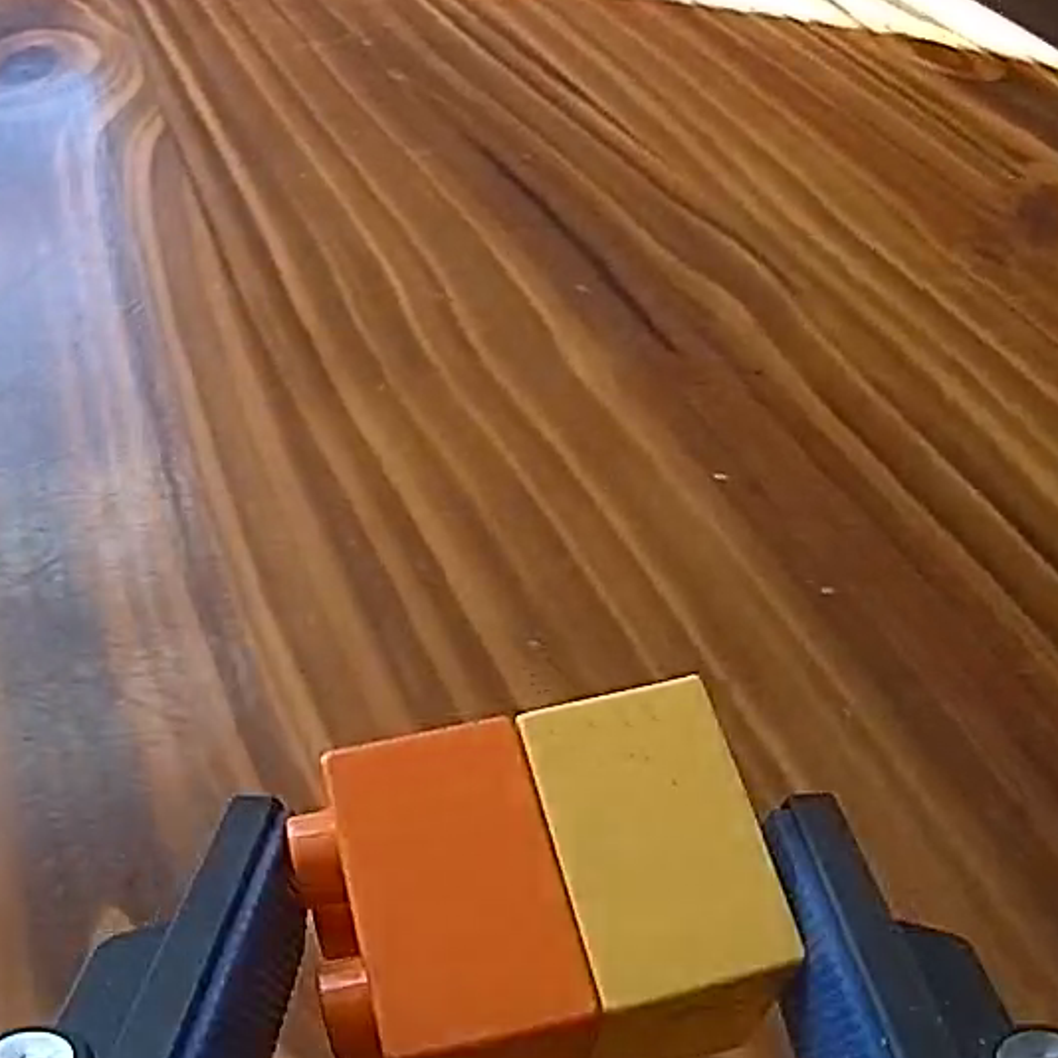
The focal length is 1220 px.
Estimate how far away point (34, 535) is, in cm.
25.6
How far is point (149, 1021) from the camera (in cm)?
8.3
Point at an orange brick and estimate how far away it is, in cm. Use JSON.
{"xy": [468, 1009], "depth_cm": 9.7}
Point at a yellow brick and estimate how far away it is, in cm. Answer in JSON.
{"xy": [666, 874], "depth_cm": 10.5}
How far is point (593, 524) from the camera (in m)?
0.264
